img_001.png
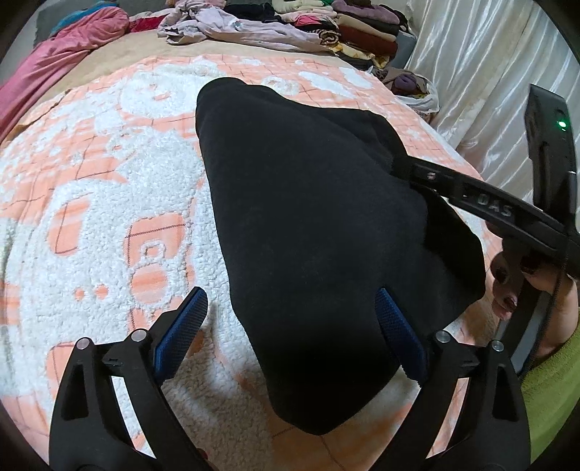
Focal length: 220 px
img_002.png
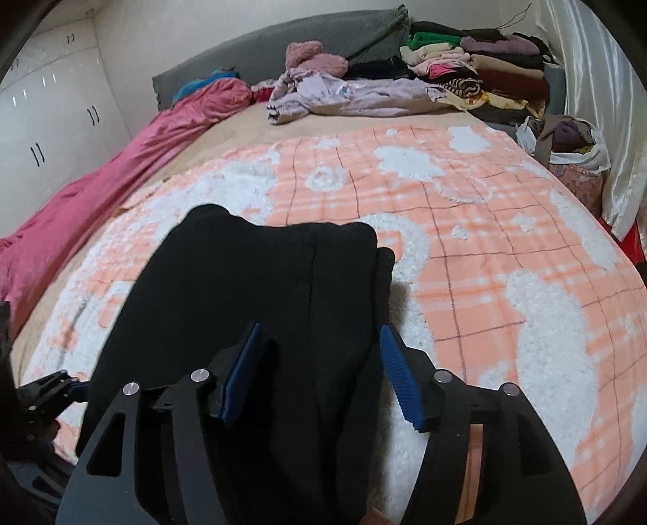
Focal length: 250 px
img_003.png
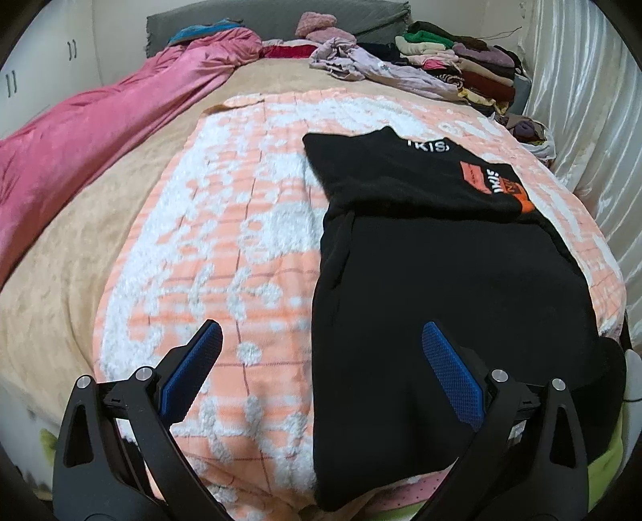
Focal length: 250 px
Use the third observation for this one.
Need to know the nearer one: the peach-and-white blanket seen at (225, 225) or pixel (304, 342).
Pixel (304, 342)
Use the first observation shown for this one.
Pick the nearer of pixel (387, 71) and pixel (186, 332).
Pixel (186, 332)
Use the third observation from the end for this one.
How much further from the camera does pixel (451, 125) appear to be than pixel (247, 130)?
Roughly 88.0 centimeters
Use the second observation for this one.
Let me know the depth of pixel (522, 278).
Roughly 15.8 centimeters
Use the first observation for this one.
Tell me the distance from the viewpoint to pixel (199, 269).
Roughly 13.4 centimeters
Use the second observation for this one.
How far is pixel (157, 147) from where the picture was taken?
Roughly 72.0 centimeters
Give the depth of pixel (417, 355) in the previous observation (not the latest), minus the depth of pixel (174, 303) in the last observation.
-9.2 centimeters
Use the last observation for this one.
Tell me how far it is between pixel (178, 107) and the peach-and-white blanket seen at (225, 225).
Roughly 55.5 centimeters
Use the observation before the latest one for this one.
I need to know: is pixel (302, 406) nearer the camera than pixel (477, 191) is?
Yes
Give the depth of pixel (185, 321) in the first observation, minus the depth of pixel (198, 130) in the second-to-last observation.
-86.2 centimeters
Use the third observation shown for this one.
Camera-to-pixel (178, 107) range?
Roughly 51.2 centimeters
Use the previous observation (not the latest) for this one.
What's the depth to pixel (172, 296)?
Roughly 14.4 centimeters
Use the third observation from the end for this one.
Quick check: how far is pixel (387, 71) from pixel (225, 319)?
Roughly 167.8 centimeters
